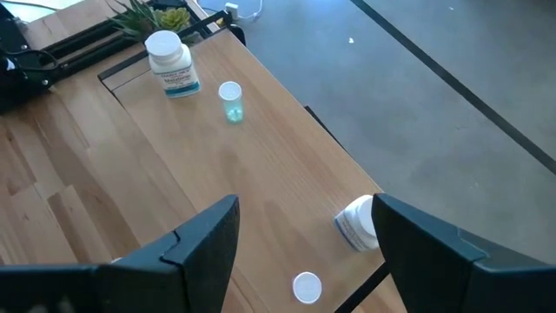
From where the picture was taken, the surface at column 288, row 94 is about 0.41 m away.
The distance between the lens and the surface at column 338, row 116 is 1.55 m.
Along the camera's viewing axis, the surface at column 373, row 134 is 1.52 m out.
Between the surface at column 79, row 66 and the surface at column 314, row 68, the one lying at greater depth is the surface at column 314, row 68.
